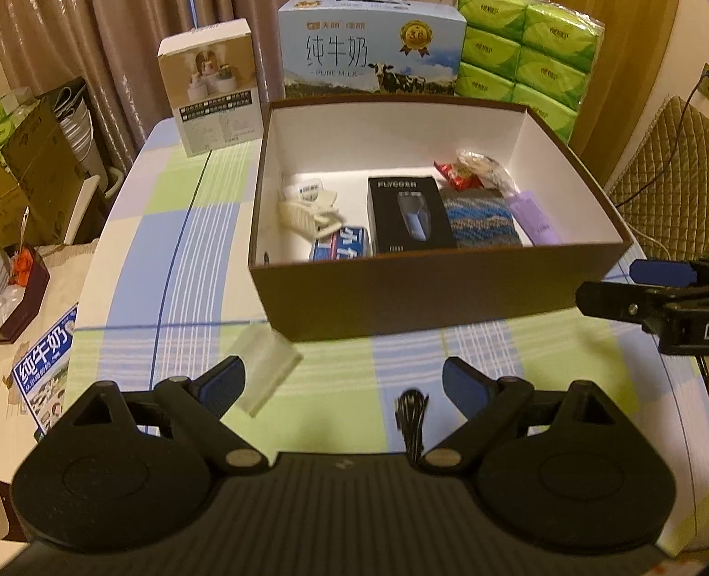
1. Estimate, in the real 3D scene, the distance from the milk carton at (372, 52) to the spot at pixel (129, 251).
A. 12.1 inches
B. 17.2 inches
B.
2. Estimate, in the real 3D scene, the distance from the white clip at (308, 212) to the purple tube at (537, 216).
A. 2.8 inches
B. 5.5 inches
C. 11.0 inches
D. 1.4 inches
C.
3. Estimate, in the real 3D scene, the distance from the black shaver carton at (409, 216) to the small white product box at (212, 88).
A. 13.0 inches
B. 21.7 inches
A.
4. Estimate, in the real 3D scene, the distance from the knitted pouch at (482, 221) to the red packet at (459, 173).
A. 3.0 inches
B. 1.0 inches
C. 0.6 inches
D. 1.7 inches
A.
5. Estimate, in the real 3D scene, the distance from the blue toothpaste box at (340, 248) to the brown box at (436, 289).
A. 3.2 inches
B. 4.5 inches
B.
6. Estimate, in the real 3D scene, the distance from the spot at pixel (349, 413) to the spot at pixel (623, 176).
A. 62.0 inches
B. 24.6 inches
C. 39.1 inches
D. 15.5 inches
C.
